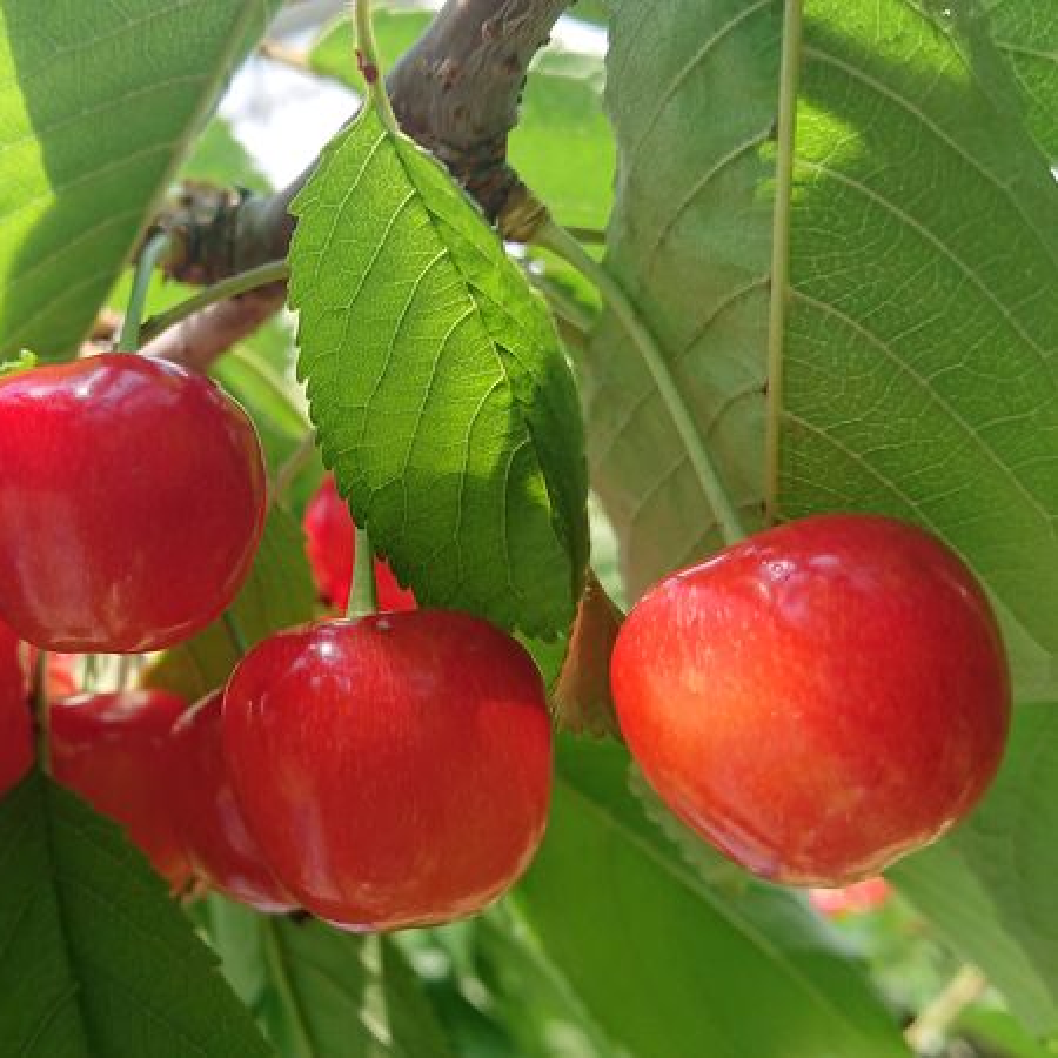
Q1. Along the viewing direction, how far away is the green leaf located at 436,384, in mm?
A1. 162 mm.

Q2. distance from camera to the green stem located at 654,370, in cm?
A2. 17.4 cm.

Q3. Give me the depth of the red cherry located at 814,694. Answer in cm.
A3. 14.7 cm.

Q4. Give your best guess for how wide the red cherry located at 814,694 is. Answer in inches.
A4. 0.9 in.

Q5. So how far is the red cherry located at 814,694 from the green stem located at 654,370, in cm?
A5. 3.5 cm.

